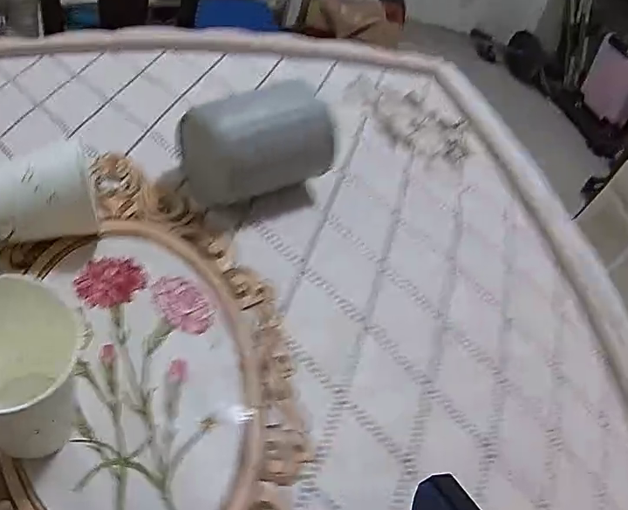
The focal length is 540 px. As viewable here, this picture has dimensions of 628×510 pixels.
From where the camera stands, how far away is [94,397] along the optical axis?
28.2 cm

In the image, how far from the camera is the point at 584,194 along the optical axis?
6.979 ft

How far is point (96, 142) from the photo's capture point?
0.424 meters

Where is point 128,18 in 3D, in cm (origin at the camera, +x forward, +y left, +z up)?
(106.5, 37.9, 53.7)

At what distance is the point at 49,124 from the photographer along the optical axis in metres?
0.428

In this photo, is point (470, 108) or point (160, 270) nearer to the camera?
point (160, 270)

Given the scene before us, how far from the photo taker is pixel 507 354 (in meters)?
0.398

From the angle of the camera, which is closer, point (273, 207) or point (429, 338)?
point (429, 338)

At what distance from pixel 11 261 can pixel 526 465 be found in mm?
386

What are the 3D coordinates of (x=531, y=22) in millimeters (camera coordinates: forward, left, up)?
(2738, -1315, 1349)

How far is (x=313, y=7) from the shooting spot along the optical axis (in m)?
1.995

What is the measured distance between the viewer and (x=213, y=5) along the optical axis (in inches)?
66.87

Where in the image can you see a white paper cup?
(8, 365)

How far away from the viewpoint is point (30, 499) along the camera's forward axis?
232 millimetres

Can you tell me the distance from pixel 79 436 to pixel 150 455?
0.042m

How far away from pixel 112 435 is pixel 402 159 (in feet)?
1.230

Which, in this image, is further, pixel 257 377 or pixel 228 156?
pixel 228 156

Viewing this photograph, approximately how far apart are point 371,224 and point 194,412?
0.222 metres
